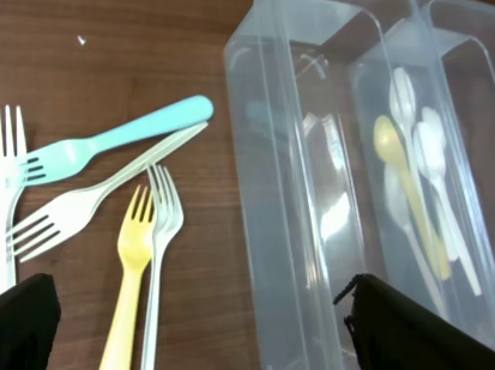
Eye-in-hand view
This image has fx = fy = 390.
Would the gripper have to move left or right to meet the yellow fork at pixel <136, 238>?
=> left
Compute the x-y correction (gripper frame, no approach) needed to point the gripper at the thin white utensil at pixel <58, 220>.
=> left 9.5 cm, down 7.8 cm
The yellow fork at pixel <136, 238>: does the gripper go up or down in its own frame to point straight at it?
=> down
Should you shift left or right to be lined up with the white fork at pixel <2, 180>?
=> left
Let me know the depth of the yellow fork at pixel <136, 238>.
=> approximately 26.7 cm
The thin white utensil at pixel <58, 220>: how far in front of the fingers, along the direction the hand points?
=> approximately 13.8 cm
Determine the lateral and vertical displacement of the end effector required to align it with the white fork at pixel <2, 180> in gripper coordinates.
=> left 12.9 cm, down 5.1 cm
